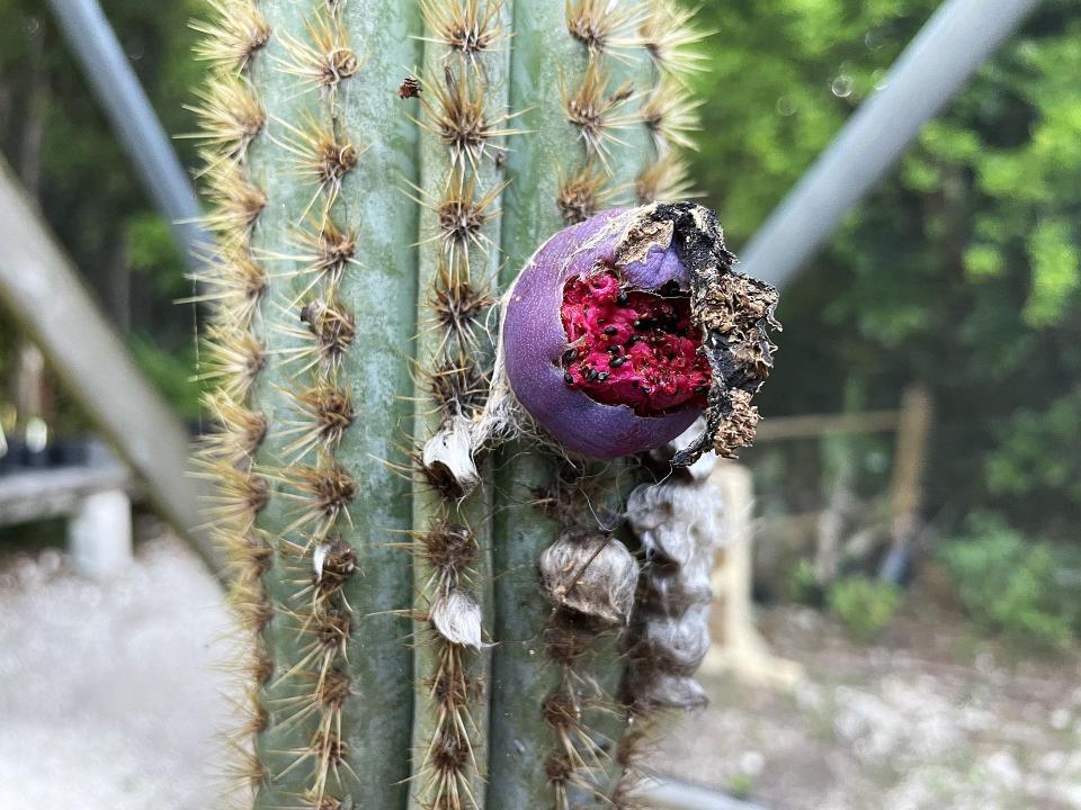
the purple fruit span across:
43 millimeters
the red fruit pulp measured width:
25 millimeters
the dried bud seen at x=591, y=577_width:
16 millimeters
